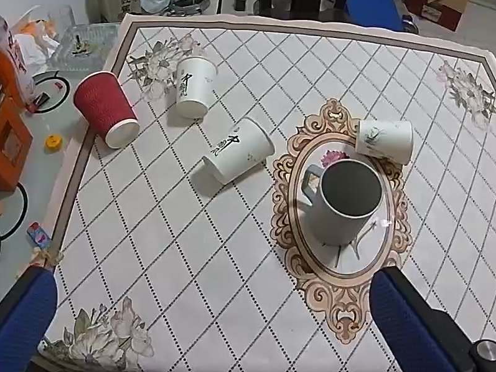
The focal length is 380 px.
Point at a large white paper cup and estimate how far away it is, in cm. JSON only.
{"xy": [244, 146], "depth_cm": 52.7}
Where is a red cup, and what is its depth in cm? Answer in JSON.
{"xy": [102, 101], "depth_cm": 57.3}
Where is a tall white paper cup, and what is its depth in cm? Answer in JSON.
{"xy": [379, 138], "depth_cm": 53.5}
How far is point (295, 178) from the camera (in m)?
0.56
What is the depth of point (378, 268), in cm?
47.2
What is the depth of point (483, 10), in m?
2.12
